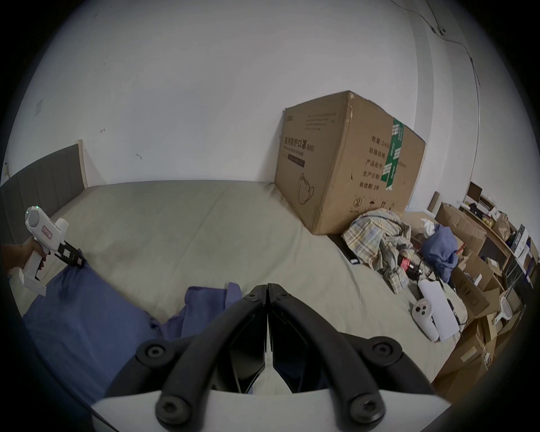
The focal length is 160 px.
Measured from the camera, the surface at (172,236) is 43.2 cm away.
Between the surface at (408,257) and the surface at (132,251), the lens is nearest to the surface at (132,251).
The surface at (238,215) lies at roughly 60.1 cm from the camera.
